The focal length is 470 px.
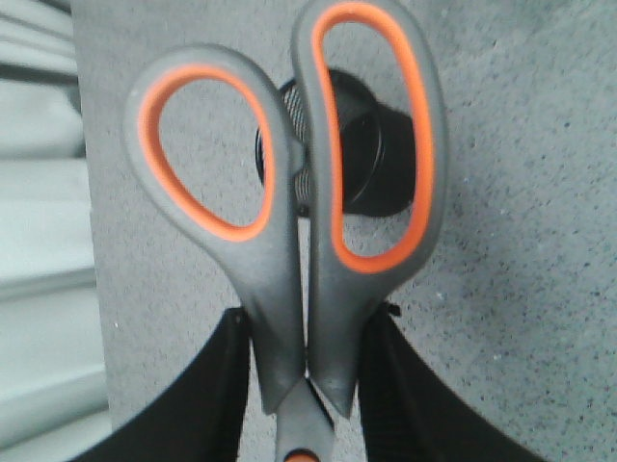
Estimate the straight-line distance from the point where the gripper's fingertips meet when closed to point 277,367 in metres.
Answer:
0.011

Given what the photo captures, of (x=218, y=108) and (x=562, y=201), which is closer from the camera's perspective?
(x=562, y=201)

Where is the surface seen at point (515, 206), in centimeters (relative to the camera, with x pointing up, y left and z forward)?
(0.3, -13.5, 31.3)

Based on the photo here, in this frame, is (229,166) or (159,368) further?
(159,368)

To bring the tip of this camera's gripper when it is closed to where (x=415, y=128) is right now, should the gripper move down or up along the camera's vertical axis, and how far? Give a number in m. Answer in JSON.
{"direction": "up", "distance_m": 0.054}

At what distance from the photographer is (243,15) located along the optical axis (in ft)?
1.464

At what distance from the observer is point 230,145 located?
0.447 metres

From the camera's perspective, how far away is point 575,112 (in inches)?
11.70

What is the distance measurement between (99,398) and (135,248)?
6.93 inches

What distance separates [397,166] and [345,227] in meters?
0.091

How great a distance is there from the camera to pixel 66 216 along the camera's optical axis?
0.527m

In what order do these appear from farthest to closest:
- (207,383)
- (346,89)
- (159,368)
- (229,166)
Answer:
(159,368) → (229,166) → (346,89) → (207,383)

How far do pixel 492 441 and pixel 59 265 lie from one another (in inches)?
21.44

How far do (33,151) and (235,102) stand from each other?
0.897 feet

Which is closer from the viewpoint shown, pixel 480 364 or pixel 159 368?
pixel 480 364

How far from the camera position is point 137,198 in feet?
1.678

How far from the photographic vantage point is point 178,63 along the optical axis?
0.117m

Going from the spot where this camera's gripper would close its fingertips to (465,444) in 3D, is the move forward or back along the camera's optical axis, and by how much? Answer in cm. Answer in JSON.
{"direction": "back", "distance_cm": 5.1}

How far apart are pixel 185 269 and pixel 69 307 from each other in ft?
0.492

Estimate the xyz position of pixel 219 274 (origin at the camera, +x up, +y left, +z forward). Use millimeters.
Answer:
(-59, 84, 447)

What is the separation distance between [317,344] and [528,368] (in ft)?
0.779

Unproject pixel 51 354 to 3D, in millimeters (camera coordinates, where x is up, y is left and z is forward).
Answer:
(-144, 259, 482)

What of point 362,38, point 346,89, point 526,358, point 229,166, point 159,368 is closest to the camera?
point 346,89

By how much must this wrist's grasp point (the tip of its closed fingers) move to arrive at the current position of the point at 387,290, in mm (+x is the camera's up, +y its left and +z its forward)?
(13, -20, 6)

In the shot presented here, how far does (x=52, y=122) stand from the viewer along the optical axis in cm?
58.4

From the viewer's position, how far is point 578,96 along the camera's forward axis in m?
0.296

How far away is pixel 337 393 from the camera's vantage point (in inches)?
4.89
